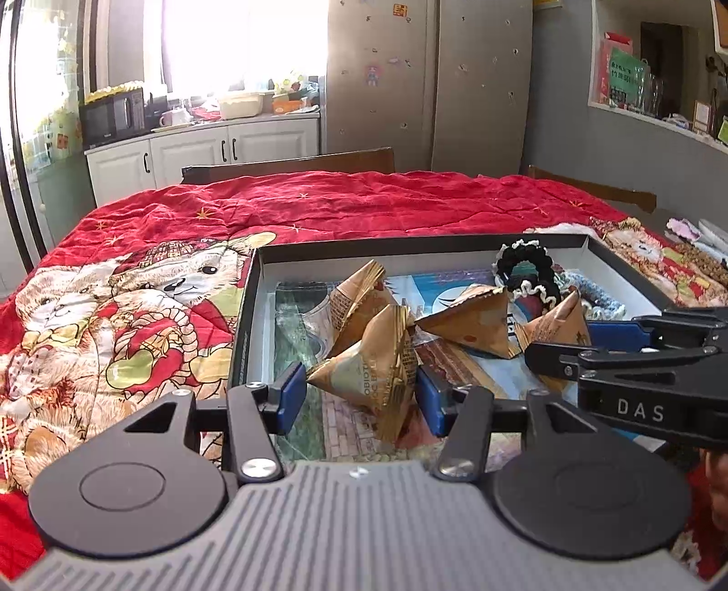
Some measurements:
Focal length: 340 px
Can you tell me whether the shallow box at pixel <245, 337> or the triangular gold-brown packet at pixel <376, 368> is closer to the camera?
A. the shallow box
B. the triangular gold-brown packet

B

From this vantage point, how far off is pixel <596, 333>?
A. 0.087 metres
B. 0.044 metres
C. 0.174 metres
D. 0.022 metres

C

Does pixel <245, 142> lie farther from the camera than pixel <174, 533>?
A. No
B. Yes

B

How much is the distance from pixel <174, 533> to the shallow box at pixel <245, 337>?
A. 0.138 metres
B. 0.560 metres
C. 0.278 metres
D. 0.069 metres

A

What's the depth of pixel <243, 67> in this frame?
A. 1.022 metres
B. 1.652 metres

B

